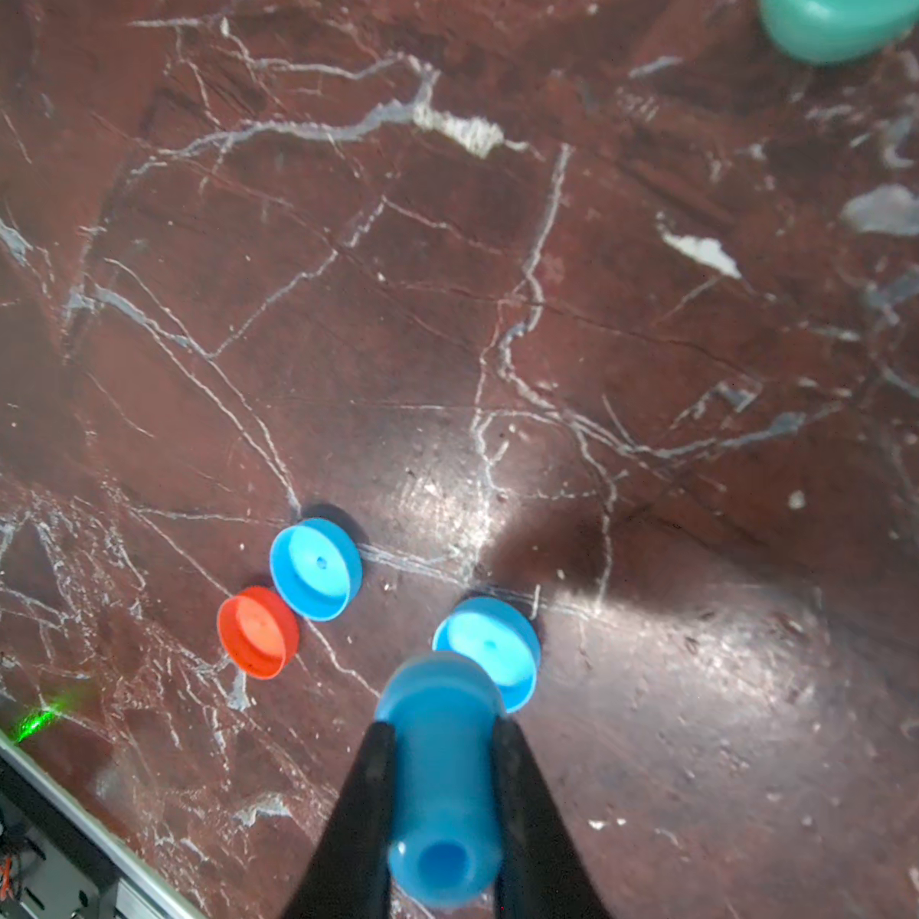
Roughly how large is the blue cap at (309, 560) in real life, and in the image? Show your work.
True size ~ 2.7 cm
Edge pixels: (284, 530), (347, 604)
Size in pixels = sqrt((347 - 284)**2 + (604 - 530)**2) = 97 px
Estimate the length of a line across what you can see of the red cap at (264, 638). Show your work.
True size ~ 2.7 cm
Edge pixels: (232, 596), (284, 665)
Size in pixels = sqrt((284 - 232)**2 + (665 - 596)**2) = 86 px
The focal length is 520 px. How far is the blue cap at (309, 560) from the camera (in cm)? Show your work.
Depth = focal length * true size / size in pixels = 520 * 2.7 / 97 = 14.5 cm
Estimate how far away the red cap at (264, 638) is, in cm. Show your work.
Depth = focal length * true size / size in pixels = 520 * 2.7 / 86 = 16.3 cm
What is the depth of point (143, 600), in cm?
19.1
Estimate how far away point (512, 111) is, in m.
0.10
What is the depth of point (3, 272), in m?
0.18
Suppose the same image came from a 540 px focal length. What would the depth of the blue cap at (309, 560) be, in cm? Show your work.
Depth = focal length * true size / size in pixels = 540 * 2.7 / 97 = 15.0 cm
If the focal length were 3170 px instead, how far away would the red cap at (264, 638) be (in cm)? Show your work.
Depth = focal length * true size / size in pixels = 3170 * 2.7 / 86 = 99.5 cm
